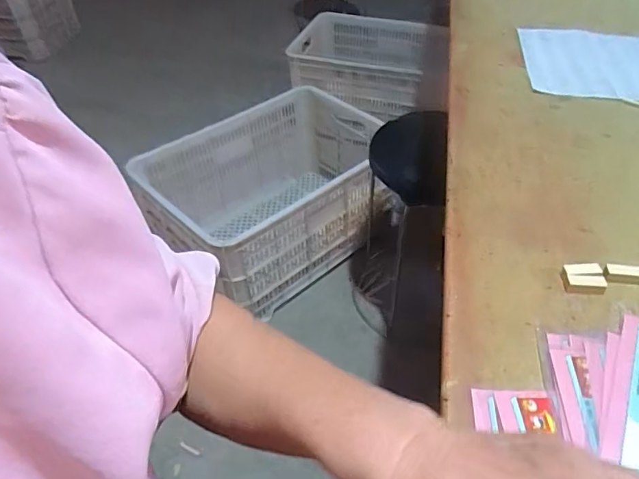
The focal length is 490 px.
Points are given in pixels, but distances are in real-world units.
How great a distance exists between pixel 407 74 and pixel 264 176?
2.007ft

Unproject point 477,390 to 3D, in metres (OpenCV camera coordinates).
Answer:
(0.106, 0.101, 0.325)

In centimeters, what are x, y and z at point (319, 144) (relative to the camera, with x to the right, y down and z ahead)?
(0.3, -34.1, 178.3)

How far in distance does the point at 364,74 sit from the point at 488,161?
1.349m

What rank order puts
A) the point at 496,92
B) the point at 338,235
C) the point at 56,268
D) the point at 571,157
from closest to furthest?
the point at 56,268 < the point at 571,157 < the point at 496,92 < the point at 338,235

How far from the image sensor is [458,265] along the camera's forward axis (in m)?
0.408

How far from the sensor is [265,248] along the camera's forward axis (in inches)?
46.11

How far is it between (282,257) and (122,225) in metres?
1.014

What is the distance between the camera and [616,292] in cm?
38.4

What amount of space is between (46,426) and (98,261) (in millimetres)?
67

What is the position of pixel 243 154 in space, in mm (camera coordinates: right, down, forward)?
(-231, -262, 1544)

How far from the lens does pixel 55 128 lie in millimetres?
208

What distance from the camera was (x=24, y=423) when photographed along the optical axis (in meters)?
0.190

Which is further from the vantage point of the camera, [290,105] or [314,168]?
[314,168]

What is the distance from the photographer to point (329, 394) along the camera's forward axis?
29.0 centimetres

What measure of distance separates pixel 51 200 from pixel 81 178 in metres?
0.016

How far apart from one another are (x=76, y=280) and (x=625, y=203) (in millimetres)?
473

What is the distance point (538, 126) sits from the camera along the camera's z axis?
0.580 m

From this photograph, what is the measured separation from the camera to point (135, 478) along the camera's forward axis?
0.717ft

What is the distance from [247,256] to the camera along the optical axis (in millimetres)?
1139

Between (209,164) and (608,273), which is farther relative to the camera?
(209,164)

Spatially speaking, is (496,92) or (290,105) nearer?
(496,92)

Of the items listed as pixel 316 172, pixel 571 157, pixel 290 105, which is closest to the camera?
pixel 571 157
